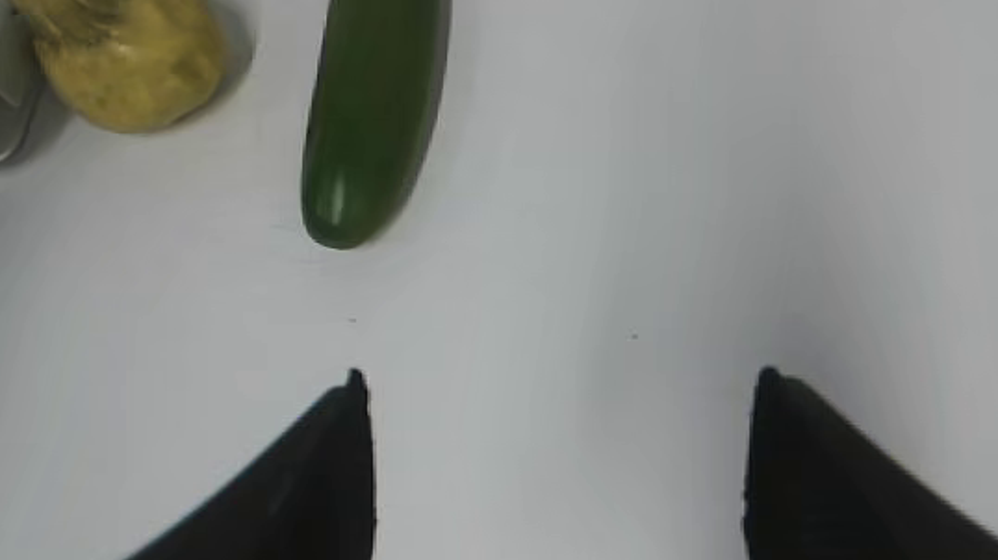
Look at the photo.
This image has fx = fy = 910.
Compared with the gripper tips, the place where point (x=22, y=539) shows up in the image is lower.
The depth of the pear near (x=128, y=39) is 36.3 cm.
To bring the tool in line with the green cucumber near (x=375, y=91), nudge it left.
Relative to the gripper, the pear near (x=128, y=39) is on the left.
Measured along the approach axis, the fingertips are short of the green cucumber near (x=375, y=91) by 26.8 cm.
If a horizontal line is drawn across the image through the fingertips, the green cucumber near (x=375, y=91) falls above it.
